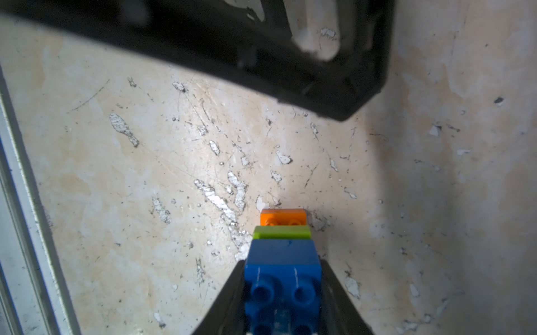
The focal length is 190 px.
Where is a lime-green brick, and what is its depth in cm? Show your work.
Position in the image: (275, 234)
Edges: (253, 232), (310, 232)
Size in pixels = 310 − 253 = 57 px
Physical size ≈ 2.9 cm
Depth = focal length × physical size / size in pixels = 190 × 2.9 / 57 = 9.7 cm
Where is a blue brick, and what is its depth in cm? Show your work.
Position in the image: (282, 267)
Edges: (245, 287), (320, 287)
Size in pixels = 320 − 245 = 75 px
Physical size ≈ 3.0 cm
Depth = focal length × physical size / size in pixels = 190 × 3.0 / 75 = 7.6 cm
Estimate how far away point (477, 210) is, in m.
0.133
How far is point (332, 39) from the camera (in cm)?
12.6
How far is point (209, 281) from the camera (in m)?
0.145
